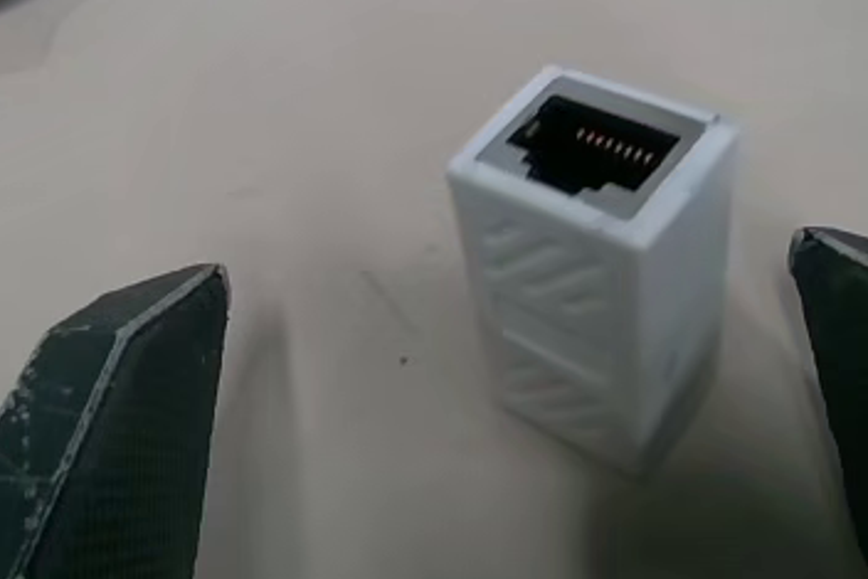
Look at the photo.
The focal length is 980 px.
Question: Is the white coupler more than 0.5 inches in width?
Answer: yep

